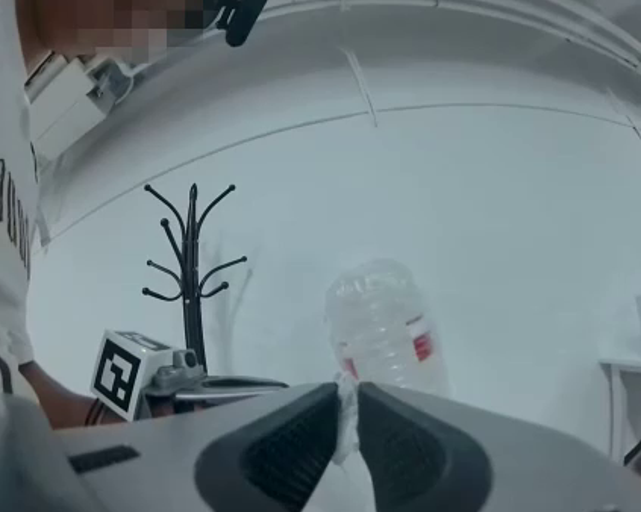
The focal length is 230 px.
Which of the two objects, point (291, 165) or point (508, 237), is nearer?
point (508, 237)

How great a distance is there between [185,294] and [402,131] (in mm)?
1122

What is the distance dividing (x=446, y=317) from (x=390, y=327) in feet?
1.222

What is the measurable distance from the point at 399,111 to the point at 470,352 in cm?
115.7

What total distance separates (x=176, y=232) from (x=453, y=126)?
4.800 feet

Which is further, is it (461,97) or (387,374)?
(461,97)

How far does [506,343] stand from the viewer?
0.659m

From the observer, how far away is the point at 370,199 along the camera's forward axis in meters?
0.904

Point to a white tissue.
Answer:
(335,494)

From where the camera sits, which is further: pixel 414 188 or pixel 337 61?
pixel 337 61

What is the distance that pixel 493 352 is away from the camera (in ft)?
2.165

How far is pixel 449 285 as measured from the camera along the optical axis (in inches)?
29.81

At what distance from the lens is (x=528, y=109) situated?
949 millimetres

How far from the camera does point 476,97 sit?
1.002m

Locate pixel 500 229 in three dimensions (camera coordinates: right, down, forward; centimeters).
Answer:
(74.3, -12.1, 78.4)

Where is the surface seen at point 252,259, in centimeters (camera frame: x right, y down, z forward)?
(-27.5, 1.4, 91.1)

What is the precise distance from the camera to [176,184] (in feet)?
3.701

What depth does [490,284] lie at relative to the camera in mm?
732
